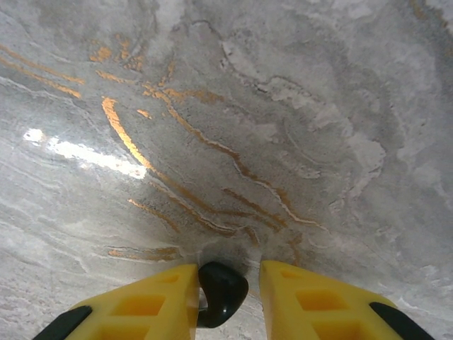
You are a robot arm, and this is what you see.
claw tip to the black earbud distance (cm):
0.8
